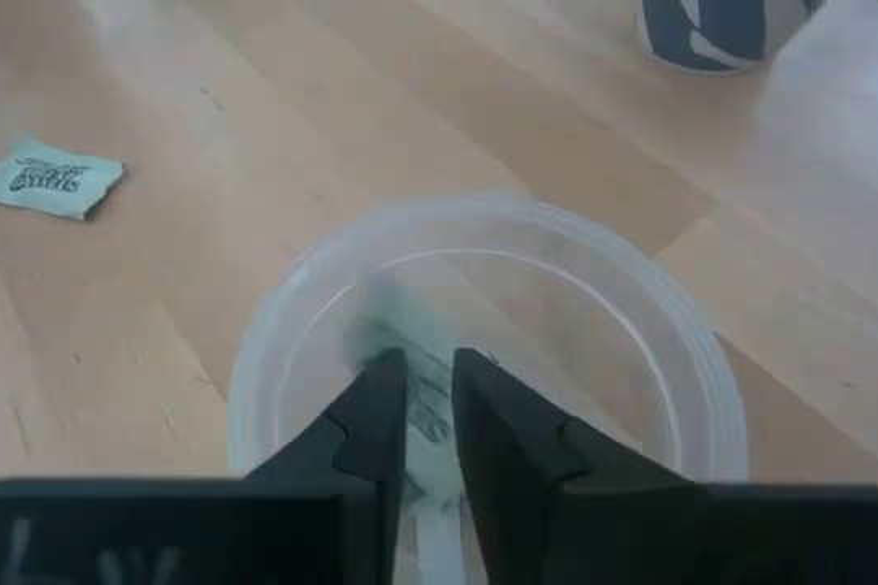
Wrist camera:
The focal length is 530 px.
**How far back from the lens is the light green Stevia packet at pixel (47, 179) in mm? No need to be exact. Tell me briefly.**
229mm, roughly.

**In which lateral direction, left or right, does the light green Stevia packet at pixel (47, 179) sit relative to the gripper? Tell me briefly.**
Looks like left.

